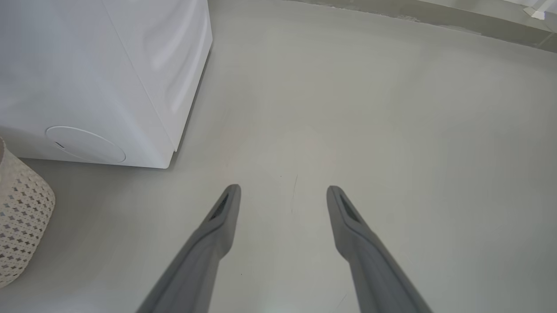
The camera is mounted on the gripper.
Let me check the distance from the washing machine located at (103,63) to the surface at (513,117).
Roughly 866 millimeters.
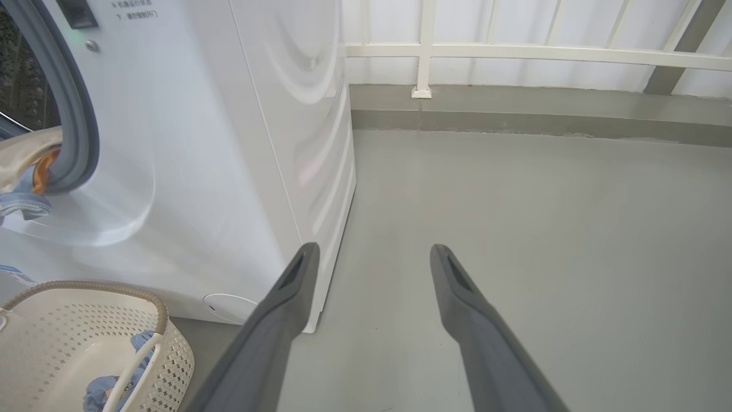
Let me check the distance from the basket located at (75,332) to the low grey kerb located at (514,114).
Roughly 1127 millimeters.
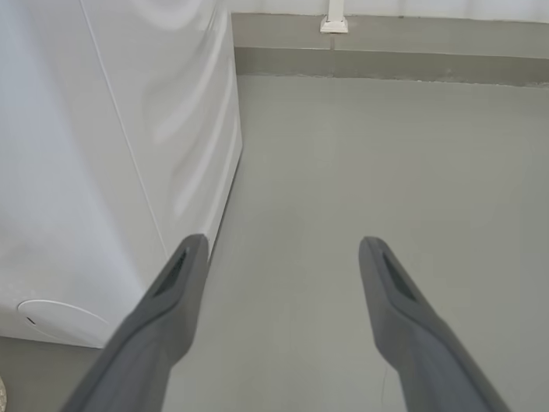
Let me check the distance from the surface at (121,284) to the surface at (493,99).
Roughly 823 millimeters.
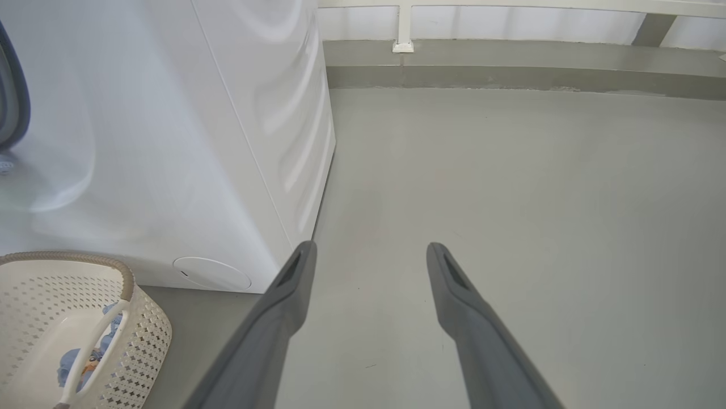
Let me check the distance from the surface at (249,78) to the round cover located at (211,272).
Roughly 270 millimeters.
